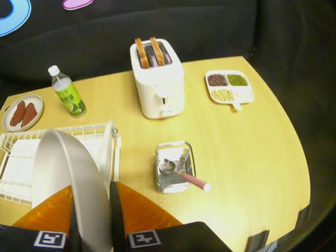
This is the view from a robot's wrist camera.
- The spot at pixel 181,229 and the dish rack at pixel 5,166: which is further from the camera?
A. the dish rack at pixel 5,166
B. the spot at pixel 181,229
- A
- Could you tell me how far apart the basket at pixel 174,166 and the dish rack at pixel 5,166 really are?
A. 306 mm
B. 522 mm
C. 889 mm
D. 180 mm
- B
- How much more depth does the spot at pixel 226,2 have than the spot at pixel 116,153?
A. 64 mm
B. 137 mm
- B
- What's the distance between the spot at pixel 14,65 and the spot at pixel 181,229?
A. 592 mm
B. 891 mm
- B
